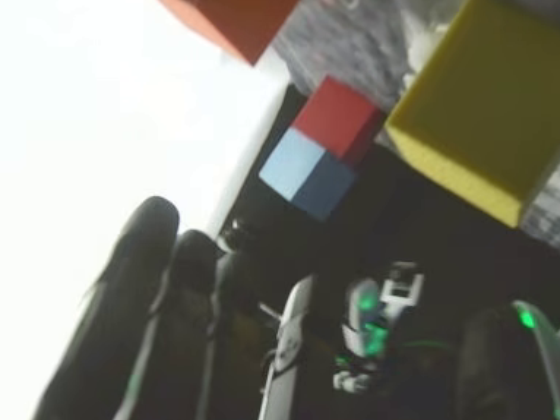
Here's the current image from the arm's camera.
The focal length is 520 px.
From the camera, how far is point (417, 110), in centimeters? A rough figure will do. 16
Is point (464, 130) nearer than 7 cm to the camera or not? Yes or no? no
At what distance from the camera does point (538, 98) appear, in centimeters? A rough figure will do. 14
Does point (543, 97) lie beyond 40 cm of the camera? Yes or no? no
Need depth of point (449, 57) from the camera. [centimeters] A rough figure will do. 16
